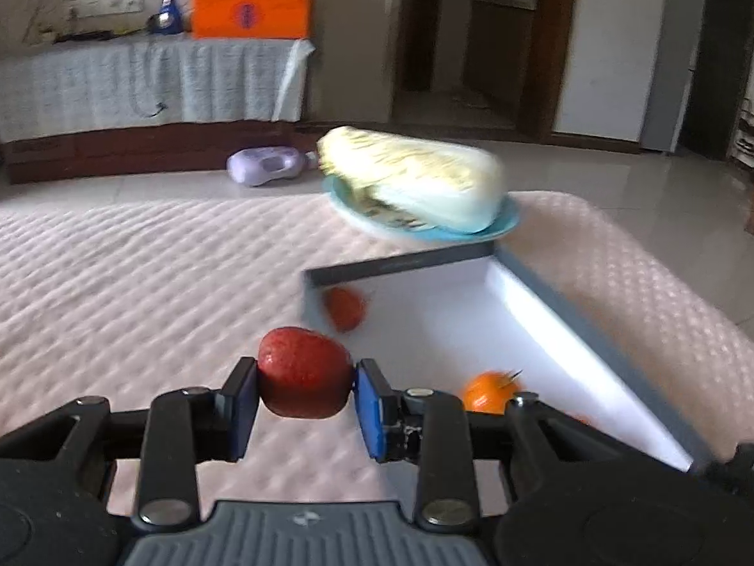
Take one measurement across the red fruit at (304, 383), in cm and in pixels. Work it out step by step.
Real size ~ 2.8 cm
Opposite edges: (303, 418), (307, 330)
Size in the image = sqrt((307 - 303)**2 + (418 - 330)**2) = 88 px
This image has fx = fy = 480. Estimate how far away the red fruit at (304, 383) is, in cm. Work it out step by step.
Depth = focal length * real size / size in the image = 480 * 2.8 / 88 = 15.3 cm
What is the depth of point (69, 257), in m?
0.41
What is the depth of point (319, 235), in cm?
45.8
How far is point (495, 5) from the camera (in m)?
2.80
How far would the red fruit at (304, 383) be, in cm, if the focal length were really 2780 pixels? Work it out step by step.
Depth = focal length * real size / size in the image = 2780 * 2.8 / 88 = 88.5 cm
